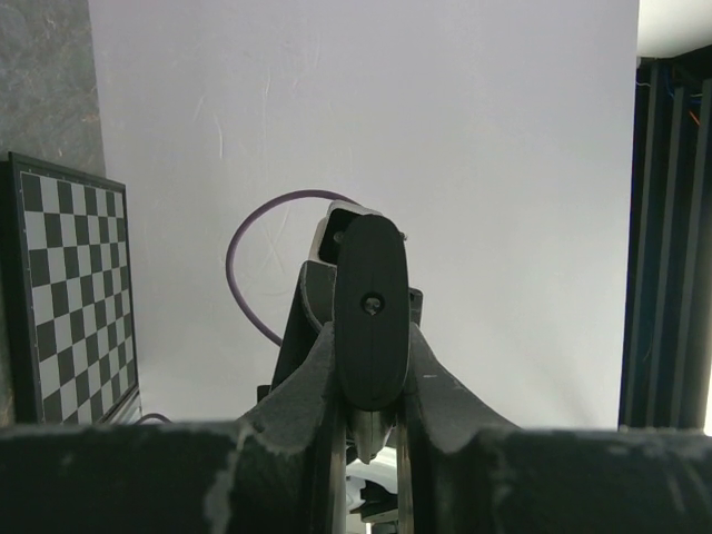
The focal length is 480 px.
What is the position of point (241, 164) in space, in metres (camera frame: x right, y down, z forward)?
(-0.183, -0.166, 0.786)

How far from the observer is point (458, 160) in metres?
0.841

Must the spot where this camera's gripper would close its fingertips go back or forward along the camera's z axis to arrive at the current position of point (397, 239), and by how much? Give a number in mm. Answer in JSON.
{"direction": "back", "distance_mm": 49}

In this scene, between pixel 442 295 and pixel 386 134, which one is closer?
pixel 386 134

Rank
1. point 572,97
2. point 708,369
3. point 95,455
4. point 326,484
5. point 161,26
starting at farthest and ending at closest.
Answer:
1. point 708,369
2. point 572,97
3. point 161,26
4. point 326,484
5. point 95,455

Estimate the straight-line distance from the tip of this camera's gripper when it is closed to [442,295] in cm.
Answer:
74.3

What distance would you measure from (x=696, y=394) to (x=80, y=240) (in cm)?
259.6

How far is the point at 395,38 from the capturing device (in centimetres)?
79.3

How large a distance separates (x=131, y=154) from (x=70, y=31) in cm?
18.2

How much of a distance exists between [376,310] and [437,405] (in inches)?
0.89

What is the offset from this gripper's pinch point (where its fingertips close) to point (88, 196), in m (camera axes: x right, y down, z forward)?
(-0.330, -0.105, 0.448)

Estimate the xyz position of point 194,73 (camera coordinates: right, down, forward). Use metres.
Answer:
(-0.250, -0.299, 0.754)

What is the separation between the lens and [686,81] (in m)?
2.115

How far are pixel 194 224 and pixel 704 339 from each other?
2.336m

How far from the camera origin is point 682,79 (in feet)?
6.985

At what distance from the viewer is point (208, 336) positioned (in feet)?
2.675

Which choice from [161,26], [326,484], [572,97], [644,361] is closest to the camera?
[326,484]

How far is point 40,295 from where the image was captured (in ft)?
1.549

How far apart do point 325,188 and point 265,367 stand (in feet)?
1.065

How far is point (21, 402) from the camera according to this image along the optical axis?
1.497 feet

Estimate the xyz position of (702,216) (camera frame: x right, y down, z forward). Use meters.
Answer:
(1.552, -0.227, 2.061)

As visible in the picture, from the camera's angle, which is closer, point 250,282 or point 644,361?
point 250,282

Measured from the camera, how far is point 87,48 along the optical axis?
2.205ft

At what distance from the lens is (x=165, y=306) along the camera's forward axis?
0.796 meters

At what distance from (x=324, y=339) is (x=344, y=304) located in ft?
0.101

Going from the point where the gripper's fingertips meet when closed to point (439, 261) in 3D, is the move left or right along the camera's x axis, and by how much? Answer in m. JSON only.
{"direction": "right", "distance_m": 0.147}
